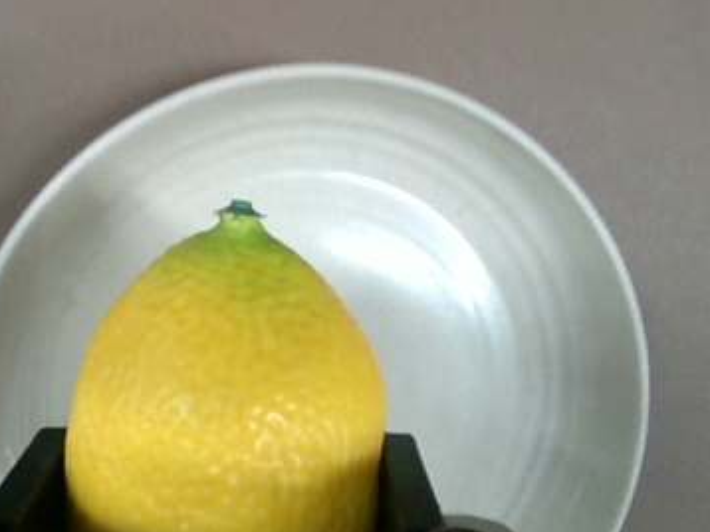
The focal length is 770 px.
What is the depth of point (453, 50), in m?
0.236
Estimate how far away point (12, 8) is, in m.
0.218
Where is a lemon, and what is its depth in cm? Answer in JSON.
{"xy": [227, 431], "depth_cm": 12.0}
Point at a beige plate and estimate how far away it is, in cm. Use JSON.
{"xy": [504, 312], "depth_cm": 23.5}
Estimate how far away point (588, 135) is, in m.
0.244
